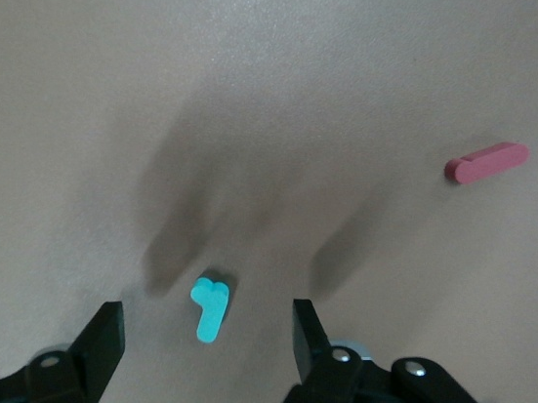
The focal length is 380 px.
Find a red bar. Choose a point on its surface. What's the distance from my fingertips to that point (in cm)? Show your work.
Where the fingertips would meet: pixel (208, 316), depth ≈ 16.4 cm
Red bar: pixel (486, 162), depth ≈ 14.7 cm
Ahead = object depth − fingertip depth = 14.7 − 16.4 = -1.7 cm
Right of the fingertips ≈ 11.0 cm
Down from the fingertips ≈ -6.6 cm
Distance = √(ahead² + right² + down²) = √((-1.7)² + 11.0² + (-6.6)²) = 12.9 cm
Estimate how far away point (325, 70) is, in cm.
14.7
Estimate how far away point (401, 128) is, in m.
0.150
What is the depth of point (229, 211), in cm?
15.9
